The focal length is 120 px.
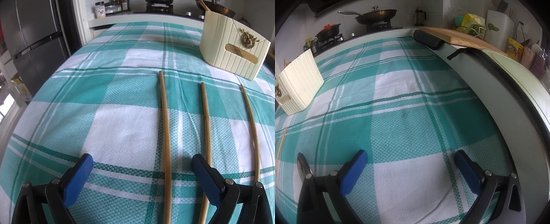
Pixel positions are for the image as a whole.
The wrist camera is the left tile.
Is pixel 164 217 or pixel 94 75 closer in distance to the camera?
pixel 164 217

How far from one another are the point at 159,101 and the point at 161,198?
0.374 feet

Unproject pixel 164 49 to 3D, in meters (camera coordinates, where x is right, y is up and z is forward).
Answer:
(0.066, 0.156, 0.271)

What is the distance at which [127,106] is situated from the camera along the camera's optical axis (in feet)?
0.50

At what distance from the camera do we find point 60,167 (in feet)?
0.34

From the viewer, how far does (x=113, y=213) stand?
7.7 cm

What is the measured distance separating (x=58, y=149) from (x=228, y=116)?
0.746ft

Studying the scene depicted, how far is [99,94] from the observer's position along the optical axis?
0.17 metres

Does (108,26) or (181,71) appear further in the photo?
(108,26)

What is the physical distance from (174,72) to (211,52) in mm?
116

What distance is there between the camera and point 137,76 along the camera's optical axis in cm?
19.6

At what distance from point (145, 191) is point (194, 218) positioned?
5.3cm

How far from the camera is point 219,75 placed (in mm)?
202

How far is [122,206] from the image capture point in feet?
0.27

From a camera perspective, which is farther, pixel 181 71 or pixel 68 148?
pixel 181 71

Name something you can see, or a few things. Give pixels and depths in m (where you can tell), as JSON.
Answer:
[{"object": "cream ribbed utensil holder", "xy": [227, 47], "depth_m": 0.180}, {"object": "teal-and-white checked cloth", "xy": [106, 112], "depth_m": 0.149}, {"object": "grey refrigerator", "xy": [33, 37]}]

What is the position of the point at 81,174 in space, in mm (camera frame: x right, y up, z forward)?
(-44, -48, 80)

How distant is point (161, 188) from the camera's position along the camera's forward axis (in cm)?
9.1
